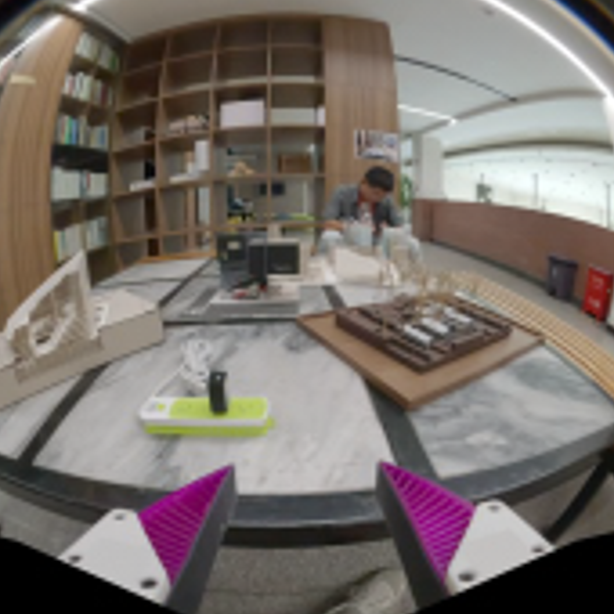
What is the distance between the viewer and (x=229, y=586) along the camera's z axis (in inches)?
19.81

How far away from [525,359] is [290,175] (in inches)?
107.06

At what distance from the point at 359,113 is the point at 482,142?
197.10 inches

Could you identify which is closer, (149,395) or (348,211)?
(149,395)

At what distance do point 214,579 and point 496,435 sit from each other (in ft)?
2.320

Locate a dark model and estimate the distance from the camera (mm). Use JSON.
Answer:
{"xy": [427, 337], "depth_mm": 643}

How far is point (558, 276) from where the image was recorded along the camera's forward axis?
133.06 inches

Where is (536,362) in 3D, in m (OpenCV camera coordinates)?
(0.567, 0.116, 0.615)

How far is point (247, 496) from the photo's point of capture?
312mm

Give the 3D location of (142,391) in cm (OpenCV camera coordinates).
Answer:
(-30.3, 14.9, 51.2)

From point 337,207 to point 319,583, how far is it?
2.222 metres

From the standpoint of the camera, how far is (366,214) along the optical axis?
6.376 feet

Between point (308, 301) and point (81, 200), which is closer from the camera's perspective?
point (308, 301)

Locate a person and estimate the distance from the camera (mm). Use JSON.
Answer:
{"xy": [366, 204], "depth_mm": 2216}

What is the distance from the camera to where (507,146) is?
16.213 ft

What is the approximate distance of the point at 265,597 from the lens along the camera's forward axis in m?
0.481

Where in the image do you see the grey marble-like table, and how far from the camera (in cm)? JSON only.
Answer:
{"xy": [326, 431], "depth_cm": 42.8}

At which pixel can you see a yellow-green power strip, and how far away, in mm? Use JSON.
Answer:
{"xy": [204, 413], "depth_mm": 417}

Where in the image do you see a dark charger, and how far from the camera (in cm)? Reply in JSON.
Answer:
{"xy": [218, 391], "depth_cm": 40.5}

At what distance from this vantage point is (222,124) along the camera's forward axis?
2633 mm

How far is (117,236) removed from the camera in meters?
2.830

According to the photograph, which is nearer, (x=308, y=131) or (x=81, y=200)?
(x=81, y=200)
